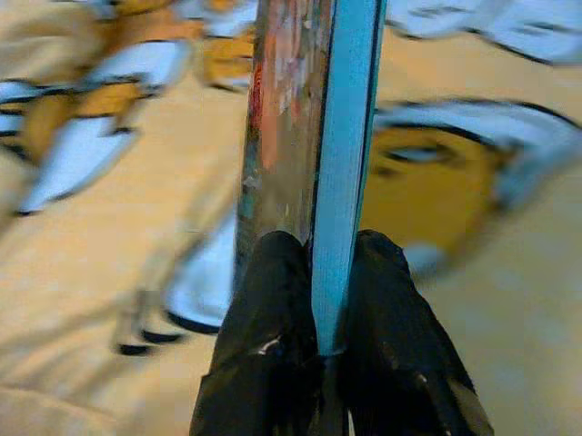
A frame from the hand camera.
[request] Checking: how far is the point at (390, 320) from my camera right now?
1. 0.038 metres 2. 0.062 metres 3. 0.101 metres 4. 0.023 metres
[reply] 2. 0.062 metres
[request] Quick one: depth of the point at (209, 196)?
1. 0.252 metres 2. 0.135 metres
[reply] 1. 0.252 metres
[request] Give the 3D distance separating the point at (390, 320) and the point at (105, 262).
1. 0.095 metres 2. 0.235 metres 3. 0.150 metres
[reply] 2. 0.235 metres
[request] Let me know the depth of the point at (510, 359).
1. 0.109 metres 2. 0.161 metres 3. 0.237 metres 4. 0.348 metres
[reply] 2. 0.161 metres
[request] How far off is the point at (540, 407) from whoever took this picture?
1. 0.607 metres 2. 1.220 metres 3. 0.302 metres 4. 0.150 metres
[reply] 4. 0.150 metres
